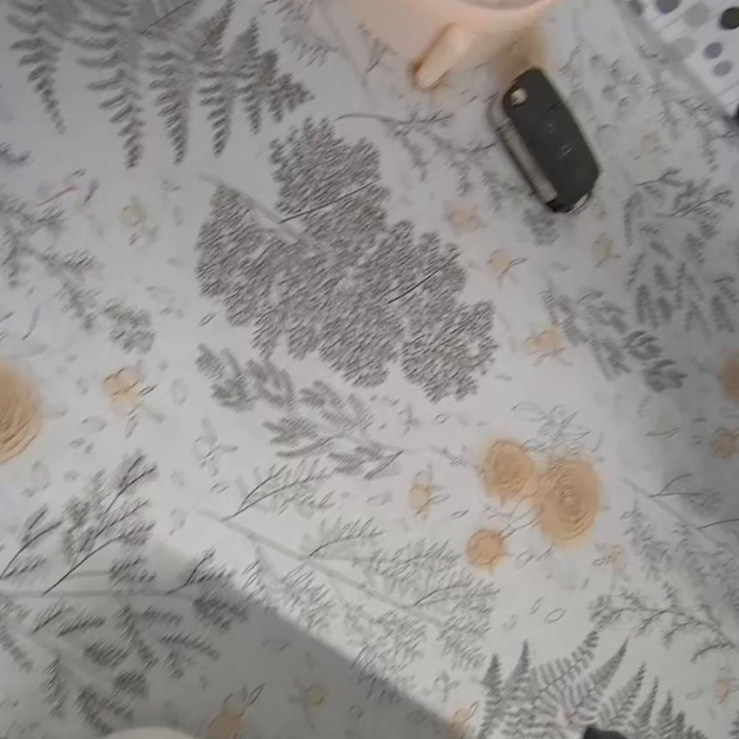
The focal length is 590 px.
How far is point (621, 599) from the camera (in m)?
0.320
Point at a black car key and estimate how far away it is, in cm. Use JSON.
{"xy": [537, 126], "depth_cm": 28.7}
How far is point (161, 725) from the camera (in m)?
0.245
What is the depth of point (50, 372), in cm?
23.3
